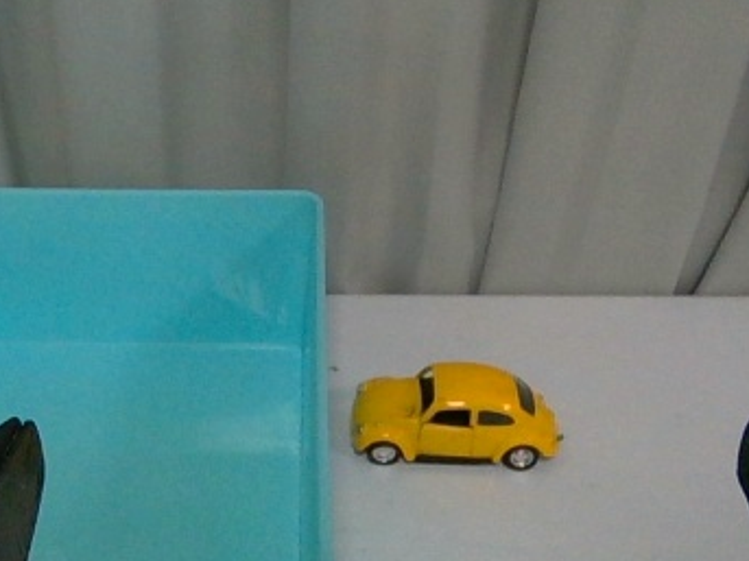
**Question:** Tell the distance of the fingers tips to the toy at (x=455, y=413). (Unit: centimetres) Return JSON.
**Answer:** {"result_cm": 33.9}

